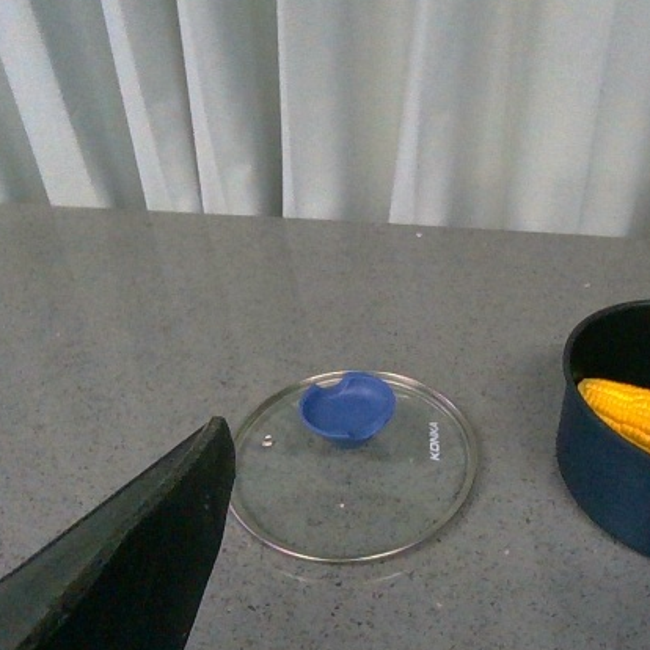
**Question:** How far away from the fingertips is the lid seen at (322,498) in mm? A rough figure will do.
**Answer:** 311 millimetres.

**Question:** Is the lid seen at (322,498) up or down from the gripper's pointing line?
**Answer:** Down.

